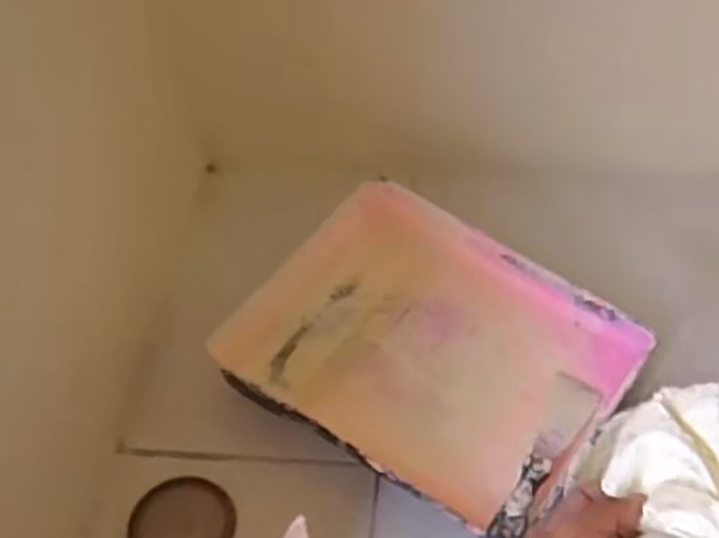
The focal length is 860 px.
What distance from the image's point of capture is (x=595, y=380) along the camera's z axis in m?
0.838

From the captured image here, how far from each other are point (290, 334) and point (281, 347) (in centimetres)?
2.0

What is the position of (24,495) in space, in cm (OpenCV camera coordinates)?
(-27.5, 18.9, 71.8)

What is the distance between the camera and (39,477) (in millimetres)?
740

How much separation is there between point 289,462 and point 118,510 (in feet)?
0.585

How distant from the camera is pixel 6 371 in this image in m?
0.713

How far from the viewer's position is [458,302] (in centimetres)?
90.8

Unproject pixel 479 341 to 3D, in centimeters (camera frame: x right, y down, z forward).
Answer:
(12.4, 7.6, 87.4)

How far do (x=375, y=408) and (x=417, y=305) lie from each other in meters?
0.134

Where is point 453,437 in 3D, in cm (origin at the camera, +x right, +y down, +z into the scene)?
(9.1, 16.2, 80.8)

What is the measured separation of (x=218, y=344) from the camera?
0.869 metres

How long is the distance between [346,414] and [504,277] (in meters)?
0.219

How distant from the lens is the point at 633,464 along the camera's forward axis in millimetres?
434

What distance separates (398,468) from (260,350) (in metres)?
0.204

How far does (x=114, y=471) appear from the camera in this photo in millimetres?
857

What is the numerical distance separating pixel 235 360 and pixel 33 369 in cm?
20.0

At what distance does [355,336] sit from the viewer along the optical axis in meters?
0.918

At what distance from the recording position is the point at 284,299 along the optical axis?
940 mm
